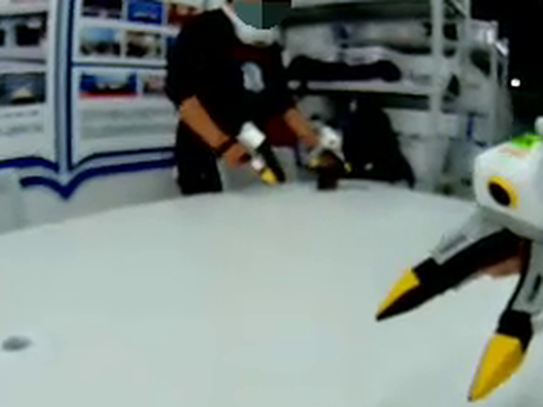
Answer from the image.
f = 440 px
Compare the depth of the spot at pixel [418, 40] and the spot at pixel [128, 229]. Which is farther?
The spot at pixel [418, 40].

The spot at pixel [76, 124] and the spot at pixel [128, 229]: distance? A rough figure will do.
About 153 centimeters.

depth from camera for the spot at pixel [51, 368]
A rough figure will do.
About 40 centimeters.

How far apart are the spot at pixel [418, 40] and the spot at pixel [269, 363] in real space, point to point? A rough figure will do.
About 341 centimeters.

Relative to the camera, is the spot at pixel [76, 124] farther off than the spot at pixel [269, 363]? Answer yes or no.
Yes.

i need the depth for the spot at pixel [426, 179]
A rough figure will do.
About 243 centimeters.

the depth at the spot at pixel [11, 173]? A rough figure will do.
About 99 centimeters.

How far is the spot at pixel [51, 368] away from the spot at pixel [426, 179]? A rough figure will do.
About 233 centimeters.

